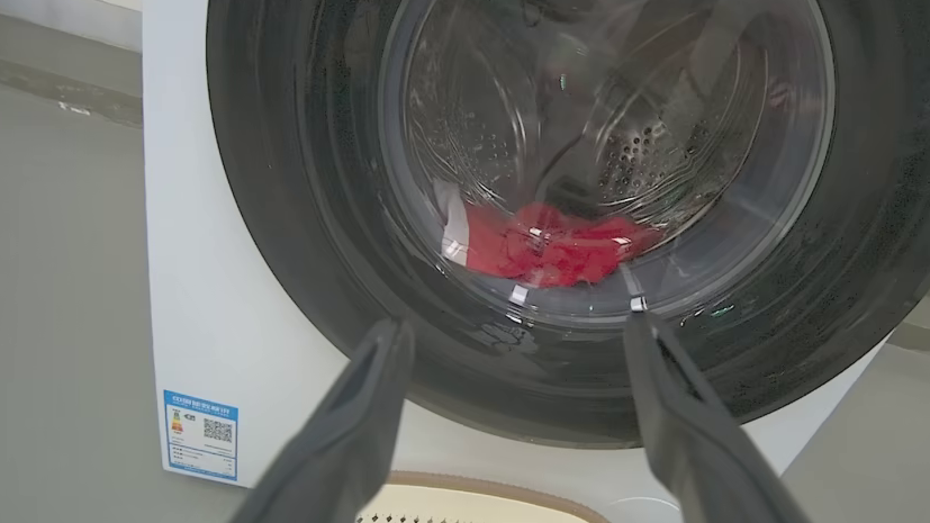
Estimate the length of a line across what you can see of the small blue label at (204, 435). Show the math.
Physical span ≈ 6.6 cm
Edge pixels: (165, 434), (237, 437)
Span in the image = sqrt((237 - 165)^2 + (437 - 434)^2) = 72 px
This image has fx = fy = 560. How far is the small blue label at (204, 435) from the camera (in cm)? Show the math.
Depth = focal length * physical span / span in the image = 560 * 6.6 / 72 = 51.3 cm
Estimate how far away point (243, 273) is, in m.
0.394
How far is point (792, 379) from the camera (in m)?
0.384
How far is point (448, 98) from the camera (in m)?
0.370
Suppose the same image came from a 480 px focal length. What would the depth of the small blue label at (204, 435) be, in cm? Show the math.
Depth = focal length * physical span / span in the image = 480 * 6.6 / 72 = 44.0 cm
